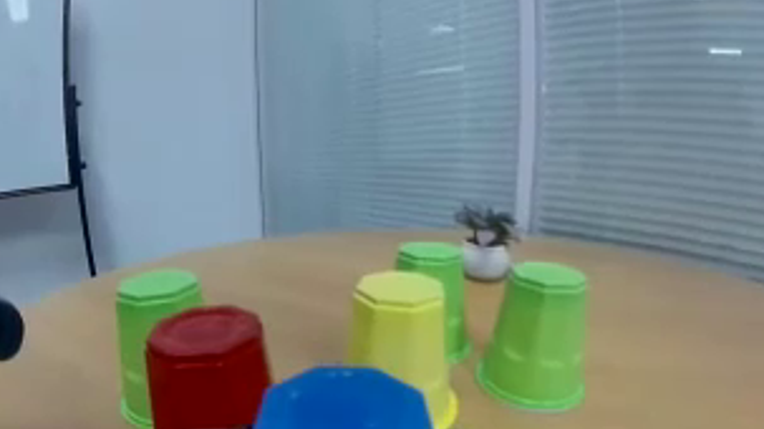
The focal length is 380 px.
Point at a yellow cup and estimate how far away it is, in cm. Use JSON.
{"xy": [397, 339], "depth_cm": 18.1}
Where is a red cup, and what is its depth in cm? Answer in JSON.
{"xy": [205, 357], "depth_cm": 12.9}
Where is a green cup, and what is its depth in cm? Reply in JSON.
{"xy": [530, 364], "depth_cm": 20.6}
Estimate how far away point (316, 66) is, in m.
1.17
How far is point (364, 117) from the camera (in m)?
1.05
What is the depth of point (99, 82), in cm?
123.8
